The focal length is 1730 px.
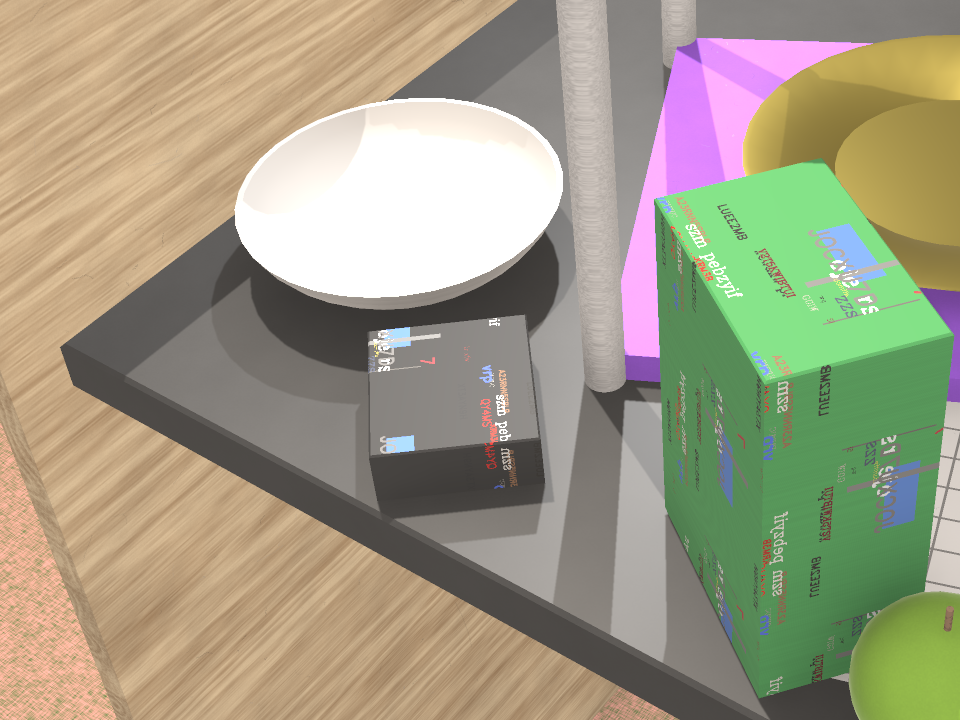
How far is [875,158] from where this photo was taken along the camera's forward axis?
83.1 centimetres

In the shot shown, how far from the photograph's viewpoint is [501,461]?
707 mm

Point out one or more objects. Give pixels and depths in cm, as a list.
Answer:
- bowl [399, 202]: 86.6 cm

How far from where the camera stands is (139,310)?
0.83 metres

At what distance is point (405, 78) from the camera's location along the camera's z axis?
102.8cm

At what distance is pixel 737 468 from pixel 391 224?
32.3cm

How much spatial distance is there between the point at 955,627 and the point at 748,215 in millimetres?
153

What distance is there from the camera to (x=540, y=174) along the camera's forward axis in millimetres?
837

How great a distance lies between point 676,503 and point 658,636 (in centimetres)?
5.5

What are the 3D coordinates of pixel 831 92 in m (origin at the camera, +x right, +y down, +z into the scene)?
(0.175, -0.134, 0.863)

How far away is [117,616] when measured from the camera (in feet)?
3.27

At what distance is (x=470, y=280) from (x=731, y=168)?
158 millimetres

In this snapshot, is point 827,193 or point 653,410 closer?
point 827,193

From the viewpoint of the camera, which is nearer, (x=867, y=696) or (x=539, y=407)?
(x=867, y=696)

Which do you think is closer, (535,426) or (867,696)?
(867,696)

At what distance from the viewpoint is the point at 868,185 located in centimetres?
81.6

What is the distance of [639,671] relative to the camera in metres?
0.65

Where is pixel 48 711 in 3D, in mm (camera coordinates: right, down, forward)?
(-419, 341, 1678)
